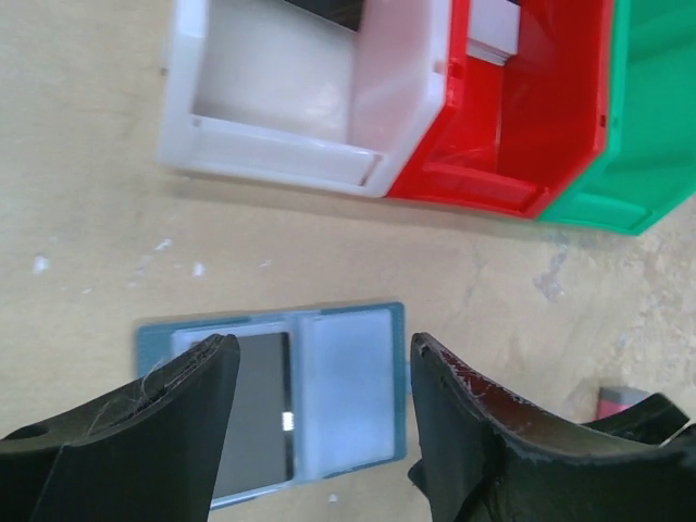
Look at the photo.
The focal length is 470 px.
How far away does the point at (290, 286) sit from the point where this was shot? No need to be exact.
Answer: 27 cm
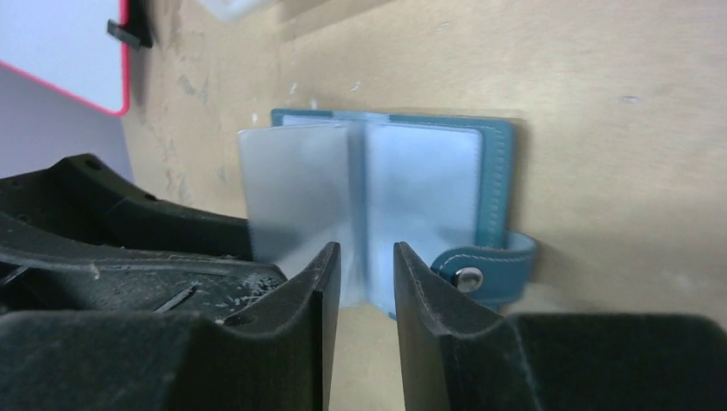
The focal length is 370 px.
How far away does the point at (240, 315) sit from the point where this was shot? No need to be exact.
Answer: 8 cm
